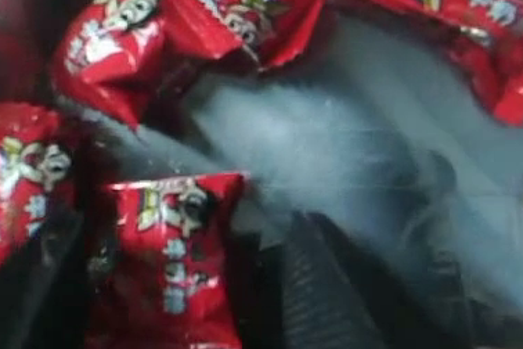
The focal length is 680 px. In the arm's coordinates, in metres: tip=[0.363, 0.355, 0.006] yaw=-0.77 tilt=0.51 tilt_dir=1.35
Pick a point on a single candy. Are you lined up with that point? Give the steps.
Single candy: at (165, 291)
Where the gripper would land: (190, 258)
Error right in the image ≈ -0.004 m
Error up in the image ≈ -0.006 m
Image right, in the arm's axes = (cos(yaw), sin(yaw)) = (cos(-0.77), sin(-0.77)) = (0.718, -0.696)
Image up, in the arm's axes = (-sin(yaw), cos(yaw)) = (0.696, 0.718)
Move = error right × image right + error up × image up = -0.004 × (0.718, -0.696) + (-0.006) × (0.696, 0.718) = (-0.007, -0.002) m
Goal = tip + move = (0.363, 0.355) + (-0.007, -0.002) = (0.356, 0.353) m
Length of the move = √((-0.007)² + (-0.002)²) = 0.007 m
Lined up (within 0.02 m)? 0.007 < 0.02, so yes
